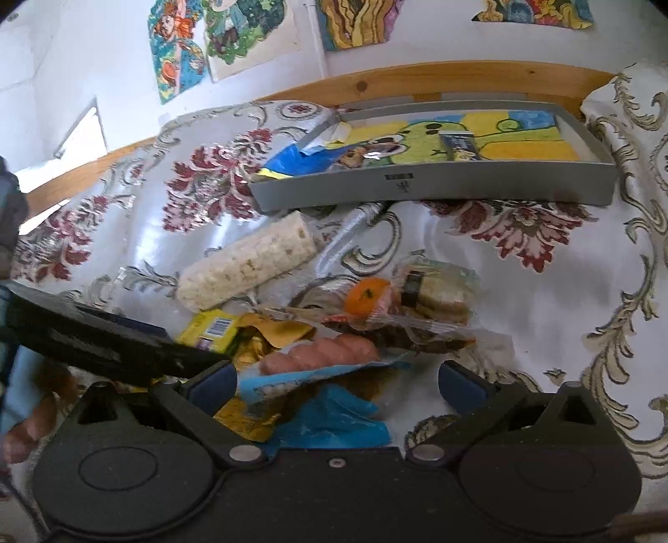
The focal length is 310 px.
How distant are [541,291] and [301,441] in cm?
16.5

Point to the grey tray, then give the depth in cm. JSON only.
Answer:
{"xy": [434, 190], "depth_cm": 23.4}

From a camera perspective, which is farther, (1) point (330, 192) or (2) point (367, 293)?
(1) point (330, 192)

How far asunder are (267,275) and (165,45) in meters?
0.879

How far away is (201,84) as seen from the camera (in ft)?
2.039

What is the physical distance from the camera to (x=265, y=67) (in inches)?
21.50

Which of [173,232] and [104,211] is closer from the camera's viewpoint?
[173,232]

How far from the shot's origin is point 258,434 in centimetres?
14.5

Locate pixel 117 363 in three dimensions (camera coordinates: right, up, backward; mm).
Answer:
(-84, -29, -95)

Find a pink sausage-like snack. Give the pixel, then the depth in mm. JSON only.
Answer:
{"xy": [320, 353], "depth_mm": 160}

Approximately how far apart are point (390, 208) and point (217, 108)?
0.386 m

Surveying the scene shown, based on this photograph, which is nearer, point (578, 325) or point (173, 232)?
point (578, 325)

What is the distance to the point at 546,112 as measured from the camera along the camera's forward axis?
1.021 ft

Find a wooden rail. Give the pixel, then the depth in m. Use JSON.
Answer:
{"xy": [439, 78], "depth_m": 0.392}

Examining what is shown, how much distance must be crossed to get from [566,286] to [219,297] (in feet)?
0.853

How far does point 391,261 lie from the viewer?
22.2cm

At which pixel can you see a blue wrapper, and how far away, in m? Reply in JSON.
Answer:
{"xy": [334, 421], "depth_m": 0.136}

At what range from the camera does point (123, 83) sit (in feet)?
2.335

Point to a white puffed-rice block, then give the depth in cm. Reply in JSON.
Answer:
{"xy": [246, 262], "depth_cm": 23.6}

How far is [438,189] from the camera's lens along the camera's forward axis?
0.760 ft

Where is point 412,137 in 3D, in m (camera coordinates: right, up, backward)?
(0.100, 0.200, -0.374)

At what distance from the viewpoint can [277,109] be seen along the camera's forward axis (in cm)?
42.1
